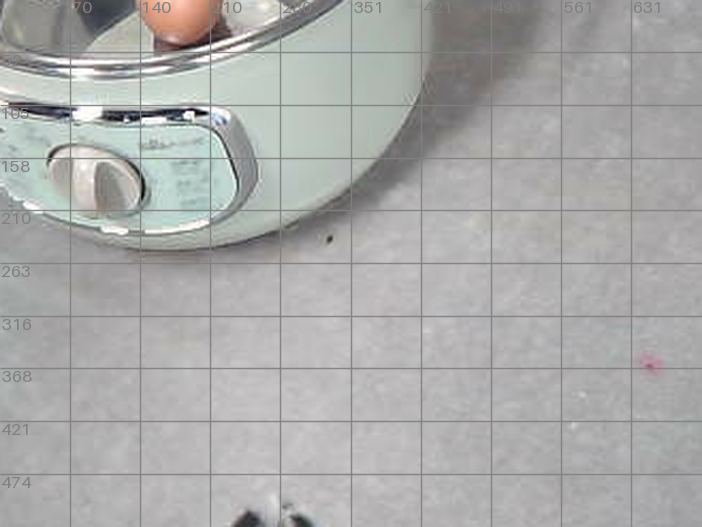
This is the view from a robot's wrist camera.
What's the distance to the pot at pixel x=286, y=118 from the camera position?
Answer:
Roughly 0.40 m
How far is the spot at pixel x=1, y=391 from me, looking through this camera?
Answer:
Roughly 0.43 m
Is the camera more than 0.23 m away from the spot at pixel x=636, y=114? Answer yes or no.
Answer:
Yes
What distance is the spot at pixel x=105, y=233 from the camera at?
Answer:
Roughly 0.42 m
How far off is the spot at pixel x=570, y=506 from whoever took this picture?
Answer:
Roughly 0.40 m
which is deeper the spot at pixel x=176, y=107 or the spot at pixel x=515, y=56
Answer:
The spot at pixel x=515, y=56
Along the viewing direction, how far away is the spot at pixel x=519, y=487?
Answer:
Roughly 0.41 m
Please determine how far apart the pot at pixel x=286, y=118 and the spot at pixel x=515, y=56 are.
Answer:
Roughly 0.18 m
